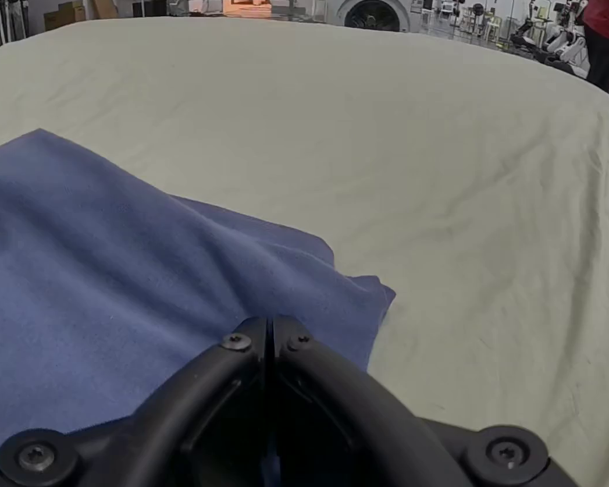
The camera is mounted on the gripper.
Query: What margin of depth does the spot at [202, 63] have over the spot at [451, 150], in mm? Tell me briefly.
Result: Just about 150mm.
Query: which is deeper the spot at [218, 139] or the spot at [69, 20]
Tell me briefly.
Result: I'd go with the spot at [69, 20].
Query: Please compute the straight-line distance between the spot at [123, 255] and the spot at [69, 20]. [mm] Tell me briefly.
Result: Roughly 5906mm in a straight line.
